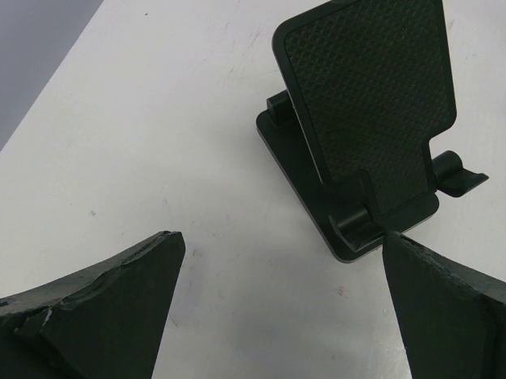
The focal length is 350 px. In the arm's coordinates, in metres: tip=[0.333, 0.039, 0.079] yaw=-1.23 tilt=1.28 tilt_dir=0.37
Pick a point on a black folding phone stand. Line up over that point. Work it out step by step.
Black folding phone stand: at (348, 126)
Where the gripper would land: (289, 271)
Offset right in the image ≈ 0.030 m
Offset up in the image ≈ 0.043 m
Image right, in the arm's axes = (cos(yaw), sin(yaw)) = (cos(-1.23), sin(-1.23)) = (0.334, -0.942)
Image up, in the arm's axes = (-sin(yaw), cos(yaw)) = (0.942, 0.334)
Move = offset right × image right + offset up × image up = 0.030 × (0.334, -0.942) + 0.043 × (0.942, 0.334) = (0.051, -0.014) m
Goal = tip + move = (0.333, 0.039) + (0.051, -0.014) = (0.384, 0.025) m
Distance to move = √(0.051² + (-0.014)²) = 0.053 m
Lined up to begin with (within 0.02 m)? 0.053 ≥ 0.02, so no
